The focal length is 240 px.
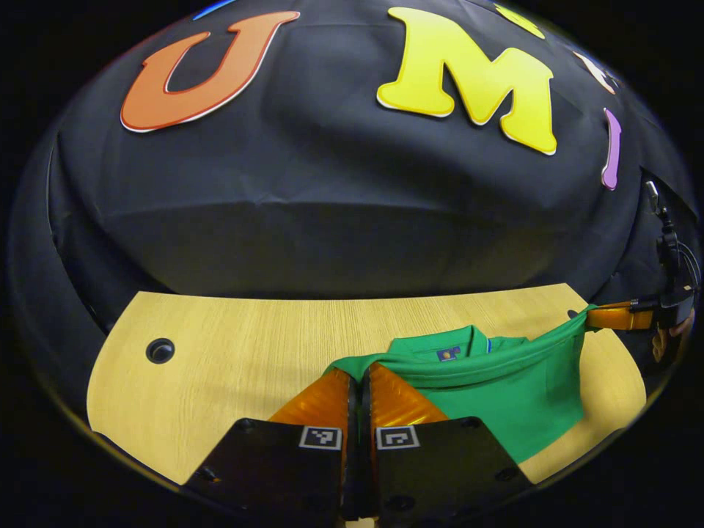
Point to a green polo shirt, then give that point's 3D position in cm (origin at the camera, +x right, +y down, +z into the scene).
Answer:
(520, 389), at (22.3, 19.0, 20.8)

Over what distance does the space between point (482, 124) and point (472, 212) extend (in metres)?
0.163

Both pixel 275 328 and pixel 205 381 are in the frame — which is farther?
pixel 275 328

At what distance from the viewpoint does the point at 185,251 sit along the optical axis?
300 mm

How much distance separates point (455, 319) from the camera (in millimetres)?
365

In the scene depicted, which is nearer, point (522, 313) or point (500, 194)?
point (500, 194)

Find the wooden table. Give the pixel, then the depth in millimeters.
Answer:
[240,352], 268 millimeters

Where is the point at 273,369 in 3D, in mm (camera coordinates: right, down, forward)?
(-98, 148, 252)

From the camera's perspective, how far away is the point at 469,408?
7.83 inches

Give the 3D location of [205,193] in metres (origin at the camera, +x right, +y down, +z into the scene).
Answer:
(-0.199, -0.108, 0.259)

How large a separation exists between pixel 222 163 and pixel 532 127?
1.590ft

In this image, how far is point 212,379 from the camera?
0.217 metres

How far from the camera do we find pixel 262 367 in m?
0.253

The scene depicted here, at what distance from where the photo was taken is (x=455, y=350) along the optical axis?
0.294 metres

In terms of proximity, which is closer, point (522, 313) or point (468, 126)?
point (468, 126)

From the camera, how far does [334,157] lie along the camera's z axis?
262mm

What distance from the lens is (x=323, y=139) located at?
0.247m

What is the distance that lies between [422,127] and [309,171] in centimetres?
16.1

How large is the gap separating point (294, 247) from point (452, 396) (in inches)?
12.09
